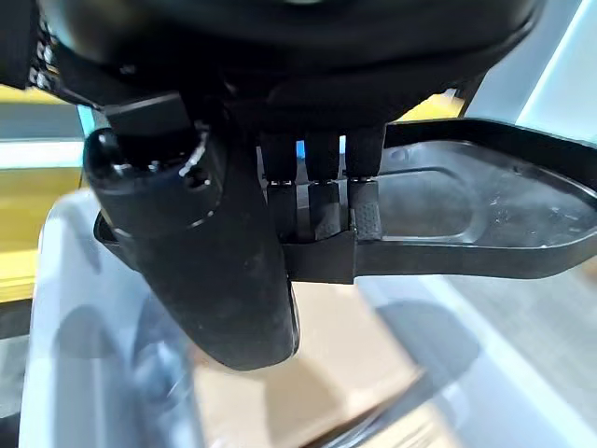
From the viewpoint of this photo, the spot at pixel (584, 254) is 13 centimeters away.
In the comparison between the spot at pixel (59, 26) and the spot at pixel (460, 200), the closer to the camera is the spot at pixel (59, 26).
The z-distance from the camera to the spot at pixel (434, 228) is 14 centimeters.
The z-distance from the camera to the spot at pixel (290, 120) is 7 centimeters.
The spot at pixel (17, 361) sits 61 centimeters from the camera.
